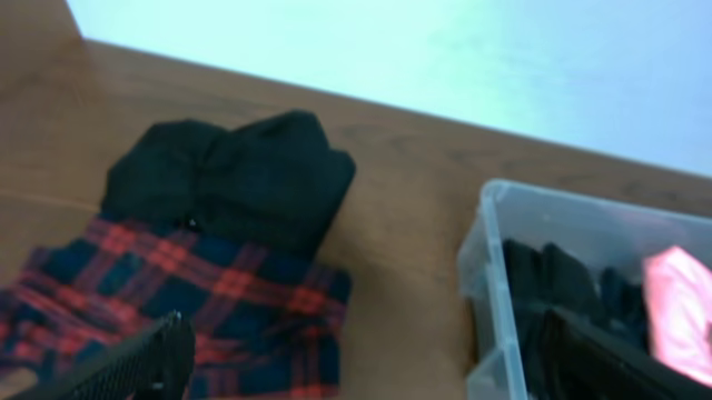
The estimated distance from the plaid garment at (x=167, y=278) to the surface at (x=685, y=247) is 663 mm.
A straight line from the surface at (x=279, y=202) to the surface at (x=403, y=385) would be 257 mm long.
As for the surface at (x=279, y=202) and the plaid garment at (x=167, y=278), the farther away is the surface at (x=279, y=202).
The distance between the lens and the surface at (x=152, y=343) is 77 mm.
Between the surface at (x=685, y=247) and the surface at (x=111, y=197), the greater distance from the camera belongs to the surface at (x=685, y=247).
The surface at (x=403, y=385) sits deeper in the scene than the surface at (x=612, y=362), by 332 mm.
